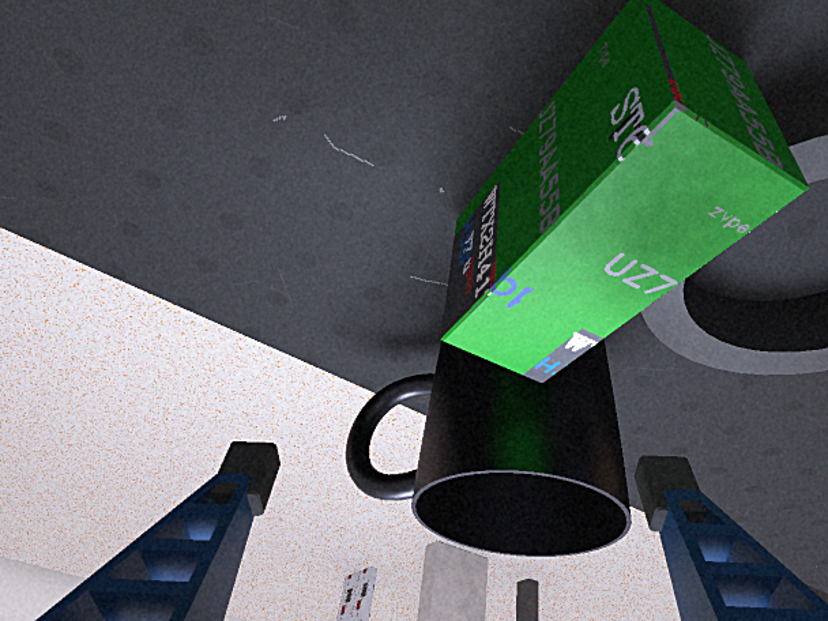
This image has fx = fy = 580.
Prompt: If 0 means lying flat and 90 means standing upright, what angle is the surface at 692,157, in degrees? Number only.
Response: 0

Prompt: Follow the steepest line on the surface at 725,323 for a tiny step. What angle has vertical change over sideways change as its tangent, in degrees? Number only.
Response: 90

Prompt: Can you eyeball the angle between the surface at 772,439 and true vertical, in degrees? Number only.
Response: 90

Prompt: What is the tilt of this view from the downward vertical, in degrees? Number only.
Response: 50

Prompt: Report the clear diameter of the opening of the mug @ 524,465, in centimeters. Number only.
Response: 7.2

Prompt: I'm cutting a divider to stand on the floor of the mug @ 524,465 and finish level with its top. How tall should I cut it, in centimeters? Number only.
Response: 7.6

